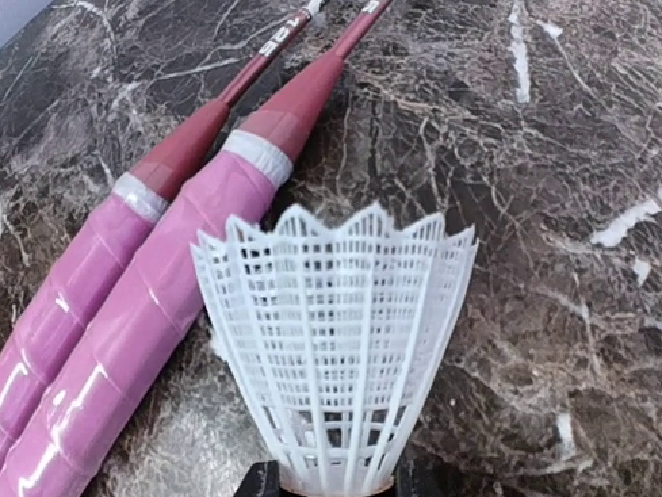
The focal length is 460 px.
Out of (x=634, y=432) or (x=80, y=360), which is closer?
(x=634, y=432)

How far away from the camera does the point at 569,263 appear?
116 mm

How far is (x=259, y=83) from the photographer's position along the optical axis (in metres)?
0.18

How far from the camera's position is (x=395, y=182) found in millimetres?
142

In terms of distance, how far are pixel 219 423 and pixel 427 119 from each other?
115 mm

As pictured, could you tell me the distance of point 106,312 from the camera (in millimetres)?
124

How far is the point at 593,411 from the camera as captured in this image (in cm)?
9.8

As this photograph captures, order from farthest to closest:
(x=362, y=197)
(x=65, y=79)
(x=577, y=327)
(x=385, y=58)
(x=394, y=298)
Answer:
(x=65, y=79) → (x=385, y=58) → (x=362, y=197) → (x=577, y=327) → (x=394, y=298)

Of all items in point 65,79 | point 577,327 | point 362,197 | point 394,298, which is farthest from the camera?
point 65,79

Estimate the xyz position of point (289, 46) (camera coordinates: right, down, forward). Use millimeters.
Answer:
(-18, -84, 181)

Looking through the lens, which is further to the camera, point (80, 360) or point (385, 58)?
point (385, 58)

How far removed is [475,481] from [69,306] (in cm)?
12.8

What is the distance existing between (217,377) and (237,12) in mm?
174

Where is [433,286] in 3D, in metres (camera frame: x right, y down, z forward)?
(0.018, 0.007, 0.079)

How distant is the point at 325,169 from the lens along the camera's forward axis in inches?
5.94

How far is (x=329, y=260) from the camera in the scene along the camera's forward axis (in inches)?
2.92

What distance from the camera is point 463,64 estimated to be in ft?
0.51

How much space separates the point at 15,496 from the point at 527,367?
0.15m

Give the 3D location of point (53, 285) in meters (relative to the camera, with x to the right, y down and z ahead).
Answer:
(-0.091, 0.012, 0.133)

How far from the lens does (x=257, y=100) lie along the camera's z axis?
0.17 meters

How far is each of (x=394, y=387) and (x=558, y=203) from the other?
80mm

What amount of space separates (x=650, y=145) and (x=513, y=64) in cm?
5.6

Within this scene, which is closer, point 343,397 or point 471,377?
point 343,397
